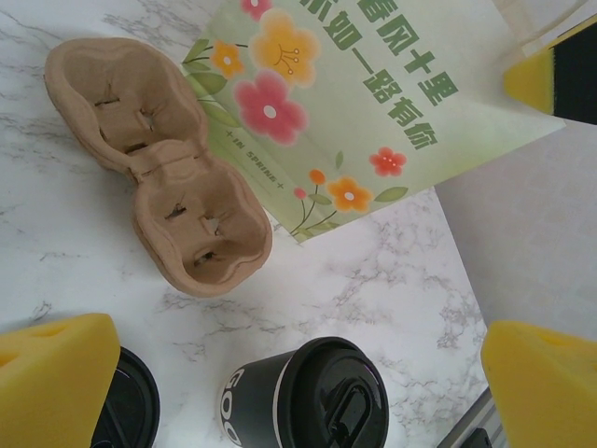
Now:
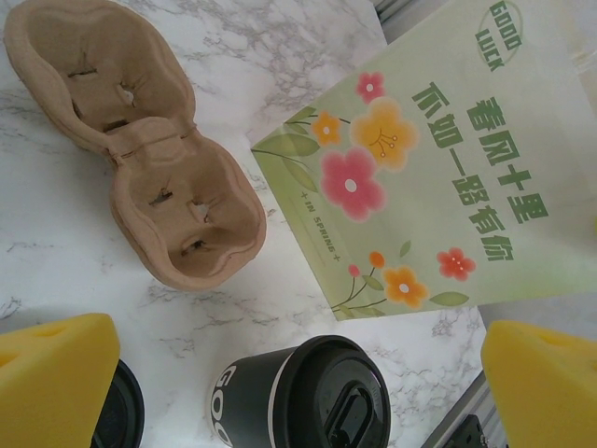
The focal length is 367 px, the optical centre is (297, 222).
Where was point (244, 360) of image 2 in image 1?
[252, 364]
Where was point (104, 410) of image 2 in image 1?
[124, 401]
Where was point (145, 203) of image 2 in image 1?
[162, 218]
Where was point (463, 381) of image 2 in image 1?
[470, 394]
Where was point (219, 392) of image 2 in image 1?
[228, 393]
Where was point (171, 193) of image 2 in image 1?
[184, 208]
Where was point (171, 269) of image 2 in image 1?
[185, 276]
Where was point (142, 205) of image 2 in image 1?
[159, 219]
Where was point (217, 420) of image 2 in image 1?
[227, 419]
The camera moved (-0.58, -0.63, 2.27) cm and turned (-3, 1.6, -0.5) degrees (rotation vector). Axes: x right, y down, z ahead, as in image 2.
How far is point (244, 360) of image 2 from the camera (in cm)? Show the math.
Same point in image 1: (252, 364)
Lens distortion: small
Without the rotation = (252, 364) rotated by (3, -1.6, 0.5) degrees = (241, 342)
Disparity in y = 342 − 360 = -18 px
Pixels from centre = 342 − 222 = 120 px
Depth = (focal length × move down − pixels from centre × move ahead) / disparity = (367 × (-0.63) − 120 × 2.27) / (-18) = (-231.21 − 272.4) / (-18) = -503.61 / (-18) = 28.0 cm
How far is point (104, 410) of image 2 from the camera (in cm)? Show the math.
Same point in image 1: (124, 401)
Lens distortion: small
Without the rotation = (124, 401) rotated by (3, -1.6, 0.5) degrees = (114, 378)
Disparity in y = 378 − 410 = -32 px
Pixels from centre = 378 − 222 = 156 px
Depth = (focal length × move down − pixels from centre × move ahead) / disparity = (367 × (-0.63) − 156 × 2.27) / (-32) = (-231.21 − 354.12) / (-32) = -585.33 / (-32) = 18.3 cm
